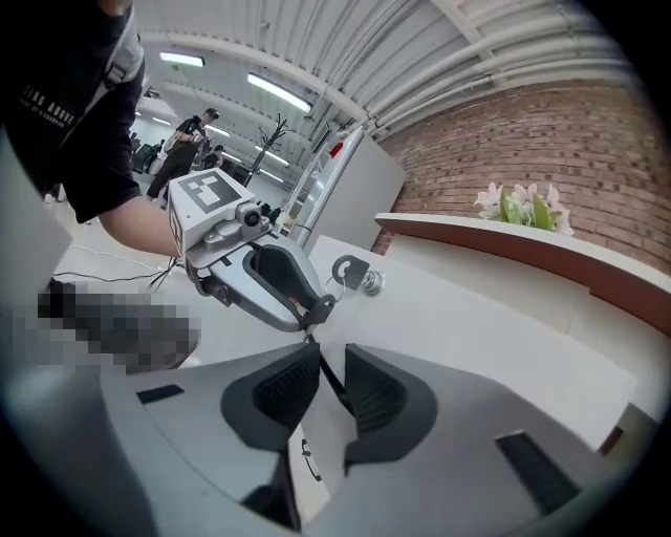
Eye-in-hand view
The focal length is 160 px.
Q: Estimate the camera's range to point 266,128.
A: ~336.7 cm
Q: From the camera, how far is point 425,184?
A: ~107.6 cm
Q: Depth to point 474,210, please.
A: ~68.9 cm
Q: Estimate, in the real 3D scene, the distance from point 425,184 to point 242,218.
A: ~137.3 cm
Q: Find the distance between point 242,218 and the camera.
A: ~15.1 cm
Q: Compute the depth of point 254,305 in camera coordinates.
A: ~12.0 cm
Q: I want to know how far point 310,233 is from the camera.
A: ~103.2 cm
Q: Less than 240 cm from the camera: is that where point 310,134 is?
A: no
